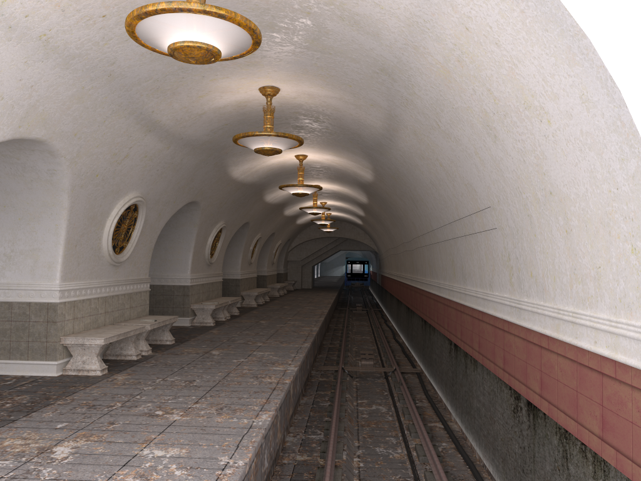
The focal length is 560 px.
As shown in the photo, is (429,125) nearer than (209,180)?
Yes

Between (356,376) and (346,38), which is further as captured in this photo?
(356,376)

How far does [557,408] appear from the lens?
4466 millimetres

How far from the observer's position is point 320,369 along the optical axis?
513 inches

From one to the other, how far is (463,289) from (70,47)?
19.5 feet

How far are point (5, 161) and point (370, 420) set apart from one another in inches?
268

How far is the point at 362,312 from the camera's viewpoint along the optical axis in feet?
101

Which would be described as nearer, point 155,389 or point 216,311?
point 155,389

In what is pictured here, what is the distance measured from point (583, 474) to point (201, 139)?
743 cm

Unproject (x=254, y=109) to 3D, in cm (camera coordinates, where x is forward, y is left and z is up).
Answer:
(883, 105, 208)

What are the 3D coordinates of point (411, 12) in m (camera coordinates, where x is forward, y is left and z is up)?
(4.35, -0.71, 1.78)

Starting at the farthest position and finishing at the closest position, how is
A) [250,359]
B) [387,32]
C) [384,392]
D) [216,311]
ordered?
[216,311], [384,392], [250,359], [387,32]

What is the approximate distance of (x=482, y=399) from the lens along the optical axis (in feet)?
24.3

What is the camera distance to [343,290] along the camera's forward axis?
173ft

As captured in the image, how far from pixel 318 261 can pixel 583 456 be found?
30.2 meters

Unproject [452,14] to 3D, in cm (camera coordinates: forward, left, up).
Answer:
(394, -93, 161)

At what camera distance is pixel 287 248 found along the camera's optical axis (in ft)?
102

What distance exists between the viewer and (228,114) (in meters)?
8.80

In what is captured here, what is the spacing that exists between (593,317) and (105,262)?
23.8ft

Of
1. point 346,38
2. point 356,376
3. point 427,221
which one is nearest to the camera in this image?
point 346,38

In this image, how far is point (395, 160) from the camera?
9364 mm

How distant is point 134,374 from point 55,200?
2534mm

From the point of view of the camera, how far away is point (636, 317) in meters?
3.21
